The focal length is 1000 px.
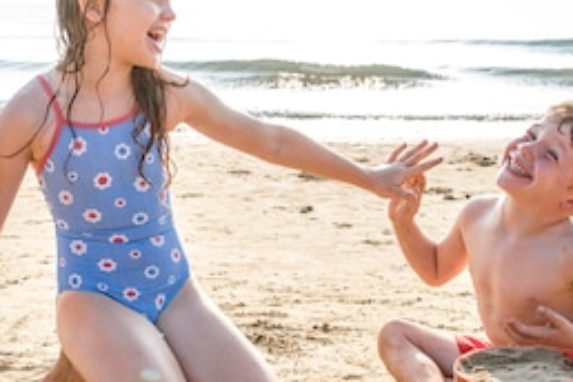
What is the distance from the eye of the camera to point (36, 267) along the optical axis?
5.48 meters

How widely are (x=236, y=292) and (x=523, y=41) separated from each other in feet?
65.9

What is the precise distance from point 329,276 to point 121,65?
7.48 ft

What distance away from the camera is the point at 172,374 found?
3.20 meters

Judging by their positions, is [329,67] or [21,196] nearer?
[21,196]

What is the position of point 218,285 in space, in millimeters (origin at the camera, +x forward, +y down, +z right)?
(5161, 490, -353)

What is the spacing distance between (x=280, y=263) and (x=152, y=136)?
229cm

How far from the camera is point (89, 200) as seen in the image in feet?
11.2

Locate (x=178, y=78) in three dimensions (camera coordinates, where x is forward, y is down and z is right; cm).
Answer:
(369, -41, -40)

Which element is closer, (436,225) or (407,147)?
(407,147)

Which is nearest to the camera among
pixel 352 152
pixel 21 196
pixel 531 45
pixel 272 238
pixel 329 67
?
pixel 272 238

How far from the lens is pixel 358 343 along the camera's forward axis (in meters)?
4.35

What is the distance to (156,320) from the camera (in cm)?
348

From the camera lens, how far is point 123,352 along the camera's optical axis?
3188 millimetres

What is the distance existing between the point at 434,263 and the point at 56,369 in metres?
1.47

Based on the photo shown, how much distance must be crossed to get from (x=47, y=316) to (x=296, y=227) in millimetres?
2288

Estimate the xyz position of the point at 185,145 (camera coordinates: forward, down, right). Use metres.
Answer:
(10.34, -0.47, -1.05)

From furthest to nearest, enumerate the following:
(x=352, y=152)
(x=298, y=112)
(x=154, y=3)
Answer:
(x=298, y=112)
(x=352, y=152)
(x=154, y=3)

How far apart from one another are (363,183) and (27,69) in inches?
694

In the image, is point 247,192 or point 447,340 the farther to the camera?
point 247,192

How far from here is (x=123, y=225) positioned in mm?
3484

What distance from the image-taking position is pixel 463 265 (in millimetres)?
3828

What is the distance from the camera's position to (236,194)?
763cm
